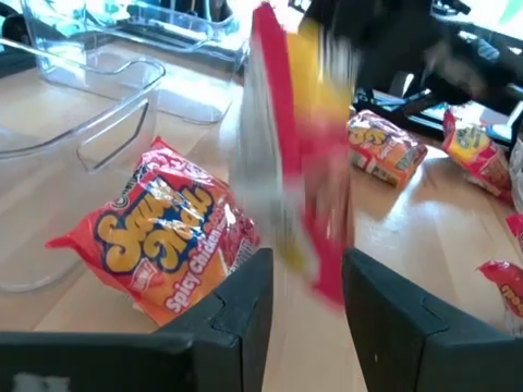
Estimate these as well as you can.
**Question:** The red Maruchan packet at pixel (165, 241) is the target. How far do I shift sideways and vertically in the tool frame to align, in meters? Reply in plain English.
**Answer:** The in-plane displacement from the gripper axis to the red Maruchan packet at pixel (165, 241) amounts to 0.074 meters to the left and 0.038 meters down.

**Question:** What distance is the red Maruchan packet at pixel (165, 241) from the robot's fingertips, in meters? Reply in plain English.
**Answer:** Right now, the red Maruchan packet at pixel (165, 241) is 0.122 meters from the gripper tips.

